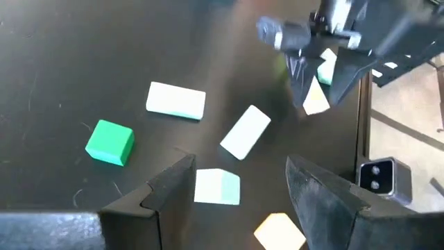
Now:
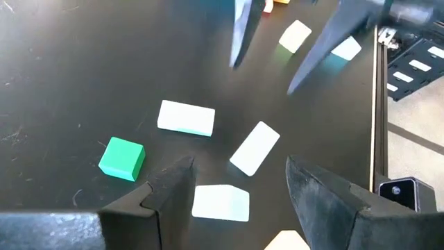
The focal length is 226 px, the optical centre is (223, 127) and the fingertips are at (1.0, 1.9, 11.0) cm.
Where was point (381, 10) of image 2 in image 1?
out of view
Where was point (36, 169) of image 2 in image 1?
[17, 153]
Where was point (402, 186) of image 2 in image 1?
[381, 166]
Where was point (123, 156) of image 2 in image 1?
[111, 140]
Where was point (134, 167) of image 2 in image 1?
[123, 151]
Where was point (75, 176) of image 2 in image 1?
[60, 160]
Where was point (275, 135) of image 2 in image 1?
[266, 119]
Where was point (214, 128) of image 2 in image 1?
[204, 111]
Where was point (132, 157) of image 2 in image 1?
[120, 141]
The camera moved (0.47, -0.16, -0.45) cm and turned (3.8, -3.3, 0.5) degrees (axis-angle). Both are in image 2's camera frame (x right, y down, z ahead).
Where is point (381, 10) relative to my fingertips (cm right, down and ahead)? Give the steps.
Match in image 1: out of view, so can't triangulate
Depth by eye ~ 13.9 cm
Right of the camera ~ 9.9 cm
Down from the camera ~ -7.3 cm
From the fingertips = (right, down, depth) - fingertips = (9.9, -7.3, 13.9) - (1.0, 1.9, 11.0) = (8.9, -9.2, 2.9) cm
Would the fingertips close on that exact spot? no
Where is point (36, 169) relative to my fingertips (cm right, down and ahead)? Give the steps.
Match in image 1: (17, 153)
Lens distortion: small
Without the rotation = (17, 153) rotated by (-3.8, 3.3, -0.5) degrees = (38, 168)
Shift in x = 38 - 36 = 2 px, too small to triangulate
Depth by eye ~ 20.8 cm
Right of the camera ~ -17.5 cm
Down from the camera ~ 4.0 cm
From the fingertips = (right, down, depth) - fingertips = (-17.5, 4.0, 20.8) - (1.0, 1.9, 11.0) = (-18.5, 2.1, 9.8) cm
Would the fingertips close on that exact spot? no
